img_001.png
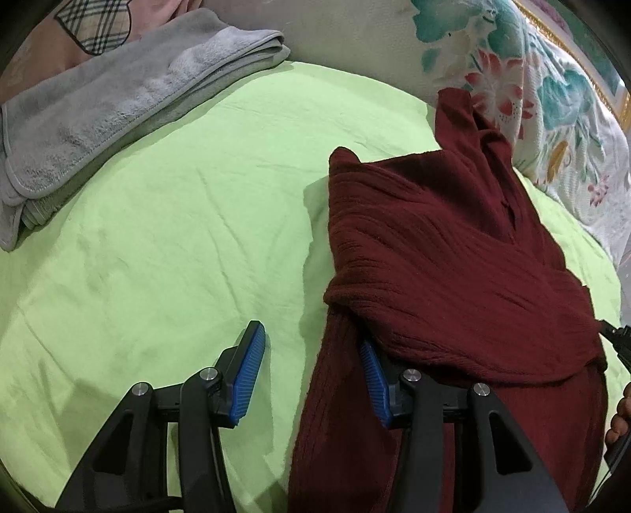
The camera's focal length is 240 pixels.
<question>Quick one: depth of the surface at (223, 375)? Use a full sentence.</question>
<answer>The camera sees the surface at (223, 375) at a depth of 7.7 cm.</answer>
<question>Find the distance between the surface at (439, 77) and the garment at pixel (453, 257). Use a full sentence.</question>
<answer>A string stretched from the surface at (439, 77) to the garment at pixel (453, 257) would measure 37.4 cm.</answer>
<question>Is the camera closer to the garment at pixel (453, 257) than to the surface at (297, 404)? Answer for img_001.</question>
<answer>no</answer>
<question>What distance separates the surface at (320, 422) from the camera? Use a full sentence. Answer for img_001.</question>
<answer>The range from the camera to the surface at (320, 422) is 9.5 cm.</answer>
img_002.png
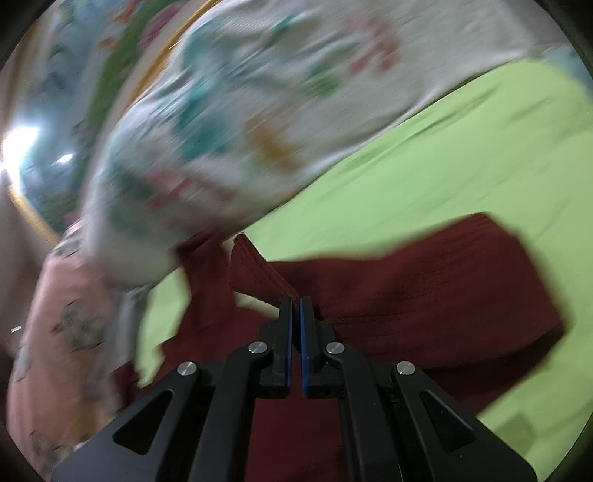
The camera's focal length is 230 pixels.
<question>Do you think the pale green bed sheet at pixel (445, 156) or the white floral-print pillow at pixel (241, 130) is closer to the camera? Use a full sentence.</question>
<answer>Looking at the pale green bed sheet at pixel (445, 156) and the white floral-print pillow at pixel (241, 130), what sits nearer the lens is the pale green bed sheet.</answer>
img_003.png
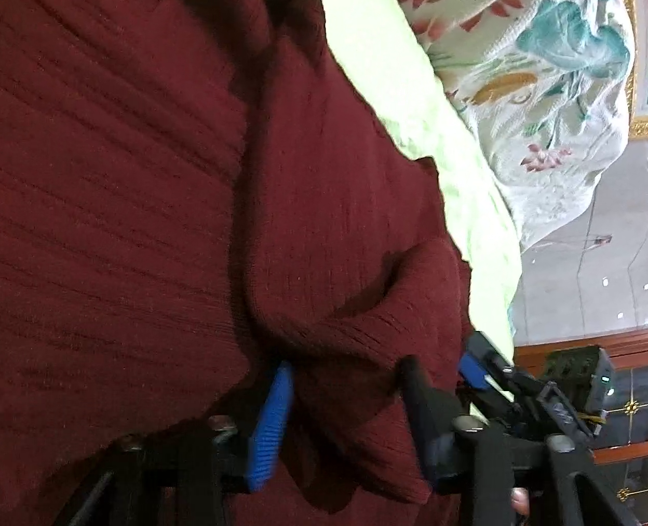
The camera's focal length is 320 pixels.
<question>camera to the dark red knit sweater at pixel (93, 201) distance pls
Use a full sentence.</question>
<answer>Seen from the camera, the dark red knit sweater at pixel (93, 201) lies at a depth of 7.2 cm.</answer>
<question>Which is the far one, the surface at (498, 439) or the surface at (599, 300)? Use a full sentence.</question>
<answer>Between the surface at (498, 439) and the surface at (599, 300), the greater distance from the camera belongs to the surface at (599, 300).</answer>
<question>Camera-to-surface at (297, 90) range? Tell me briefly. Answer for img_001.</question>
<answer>The surface at (297, 90) sits 26.1 cm from the camera.</answer>
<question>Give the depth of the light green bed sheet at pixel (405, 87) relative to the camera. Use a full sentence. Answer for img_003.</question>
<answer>The depth of the light green bed sheet at pixel (405, 87) is 28.7 cm.</answer>
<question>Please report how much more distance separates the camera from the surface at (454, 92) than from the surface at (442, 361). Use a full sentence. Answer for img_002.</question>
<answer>The distance from the camera to the surface at (454, 92) exceeds that to the surface at (442, 361) by 11.9 cm.</answer>
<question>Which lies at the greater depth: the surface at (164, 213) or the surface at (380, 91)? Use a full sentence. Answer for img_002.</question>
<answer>Checking the surface at (164, 213) against the surface at (380, 91), the farther from the camera turns out to be the surface at (164, 213).</answer>
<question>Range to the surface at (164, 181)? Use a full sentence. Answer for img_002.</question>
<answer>From the look of it, the surface at (164, 181) is 37.8 cm from the camera.</answer>
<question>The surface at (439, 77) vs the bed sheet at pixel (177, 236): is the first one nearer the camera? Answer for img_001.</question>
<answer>no</answer>
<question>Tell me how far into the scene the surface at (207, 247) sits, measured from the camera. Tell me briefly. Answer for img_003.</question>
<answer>The depth at the surface at (207, 247) is 10.6 cm.</answer>
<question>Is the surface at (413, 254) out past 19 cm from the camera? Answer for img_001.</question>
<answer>no</answer>
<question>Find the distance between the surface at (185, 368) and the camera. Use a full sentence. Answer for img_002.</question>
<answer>Seen from the camera, the surface at (185, 368) lies at a depth of 6.4 cm.</answer>
